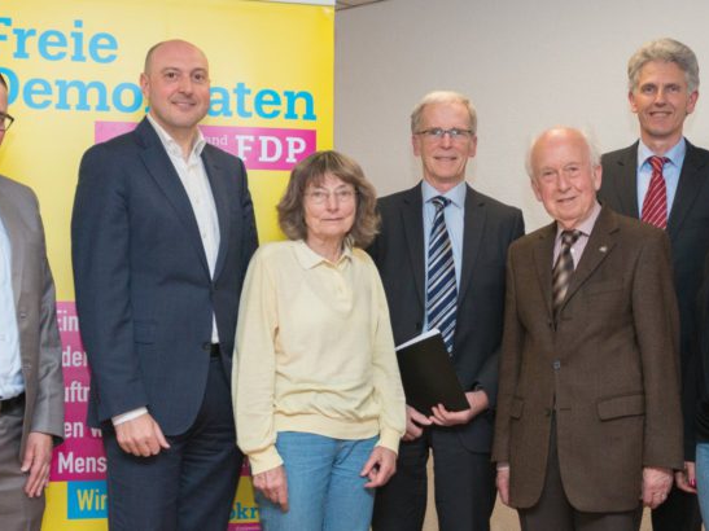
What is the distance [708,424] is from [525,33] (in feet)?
11.4

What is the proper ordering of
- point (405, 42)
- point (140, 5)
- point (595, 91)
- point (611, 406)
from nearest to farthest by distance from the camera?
point (611, 406), point (140, 5), point (595, 91), point (405, 42)

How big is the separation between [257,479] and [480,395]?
73 cm

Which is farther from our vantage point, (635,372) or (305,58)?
(305,58)

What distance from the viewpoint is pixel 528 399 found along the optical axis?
3.15 meters

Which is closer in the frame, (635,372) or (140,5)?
(635,372)

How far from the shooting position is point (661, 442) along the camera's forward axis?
116 inches

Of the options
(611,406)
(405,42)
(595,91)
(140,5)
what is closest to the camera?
(611,406)

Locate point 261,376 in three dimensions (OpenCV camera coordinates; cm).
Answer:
(-25, 30, 305)

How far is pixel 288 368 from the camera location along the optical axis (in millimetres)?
3091

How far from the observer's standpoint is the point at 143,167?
10.7 feet

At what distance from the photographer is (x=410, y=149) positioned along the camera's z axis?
261 inches

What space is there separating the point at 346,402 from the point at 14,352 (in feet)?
2.89

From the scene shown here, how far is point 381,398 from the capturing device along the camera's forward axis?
3.25 m

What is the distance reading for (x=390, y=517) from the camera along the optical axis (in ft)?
11.2

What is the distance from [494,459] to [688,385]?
2.02 feet

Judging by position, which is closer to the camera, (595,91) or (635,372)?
(635,372)

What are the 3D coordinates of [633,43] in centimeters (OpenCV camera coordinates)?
(136, -109, 546)

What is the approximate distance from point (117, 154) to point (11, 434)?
0.82 meters

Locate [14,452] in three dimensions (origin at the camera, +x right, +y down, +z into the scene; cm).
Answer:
(-89, 49, 305)

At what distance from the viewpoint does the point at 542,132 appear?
10.7 ft

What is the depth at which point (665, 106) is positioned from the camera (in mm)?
3665

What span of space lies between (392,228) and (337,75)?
12.4 ft
